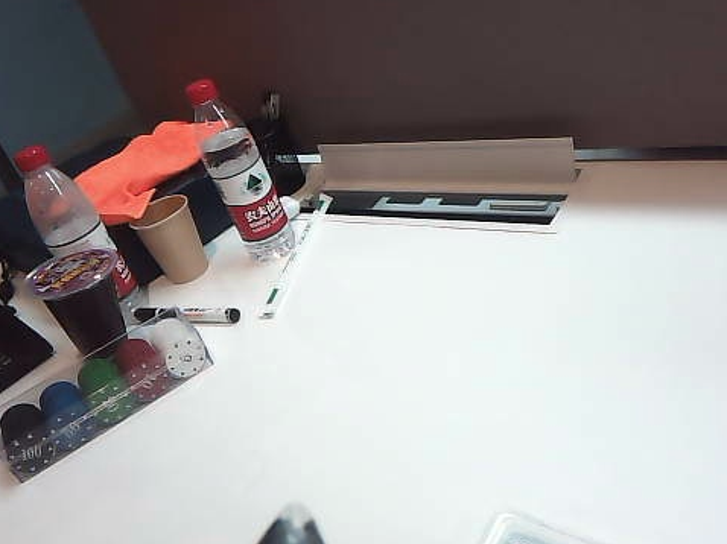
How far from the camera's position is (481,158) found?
84.1 centimetres

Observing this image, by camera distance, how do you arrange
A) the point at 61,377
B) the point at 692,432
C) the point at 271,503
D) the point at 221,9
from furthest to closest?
the point at 221,9 > the point at 61,377 > the point at 271,503 > the point at 692,432

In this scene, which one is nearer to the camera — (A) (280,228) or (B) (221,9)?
(A) (280,228)

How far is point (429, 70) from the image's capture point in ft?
2.75

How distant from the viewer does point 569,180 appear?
797mm

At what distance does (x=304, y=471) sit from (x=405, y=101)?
517 millimetres

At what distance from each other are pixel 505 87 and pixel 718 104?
22.3cm

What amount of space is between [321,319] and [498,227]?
22.1cm

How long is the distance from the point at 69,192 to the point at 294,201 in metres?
0.30

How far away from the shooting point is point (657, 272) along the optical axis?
0.62m

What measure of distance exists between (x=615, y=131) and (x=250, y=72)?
51.7 centimetres

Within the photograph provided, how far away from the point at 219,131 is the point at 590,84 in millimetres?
410

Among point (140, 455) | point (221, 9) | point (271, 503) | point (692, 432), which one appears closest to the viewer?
point (692, 432)

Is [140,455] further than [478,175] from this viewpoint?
No

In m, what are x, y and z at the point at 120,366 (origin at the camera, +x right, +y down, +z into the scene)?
(-0.241, 0.094, 0.691)

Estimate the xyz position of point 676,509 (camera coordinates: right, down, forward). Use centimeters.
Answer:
(19.3, 14.7, 43.6)

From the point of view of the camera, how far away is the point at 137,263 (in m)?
0.87

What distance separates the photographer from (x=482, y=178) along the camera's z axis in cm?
85.5

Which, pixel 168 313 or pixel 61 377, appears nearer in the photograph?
pixel 61 377

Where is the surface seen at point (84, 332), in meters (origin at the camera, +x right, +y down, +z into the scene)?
(-0.288, 0.062, 0.716)

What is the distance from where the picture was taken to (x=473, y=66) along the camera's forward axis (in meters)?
0.80

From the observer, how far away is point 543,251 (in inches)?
27.53

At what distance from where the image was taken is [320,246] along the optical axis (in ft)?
2.78
